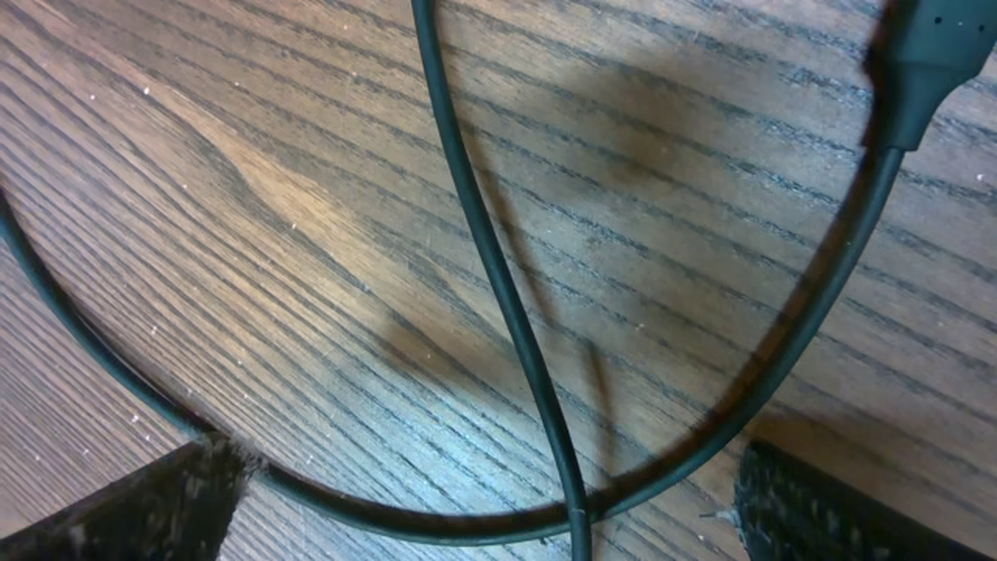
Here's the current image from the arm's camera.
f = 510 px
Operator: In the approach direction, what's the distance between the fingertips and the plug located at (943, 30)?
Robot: 0.4 in.
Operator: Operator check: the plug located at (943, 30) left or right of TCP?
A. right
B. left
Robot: A.
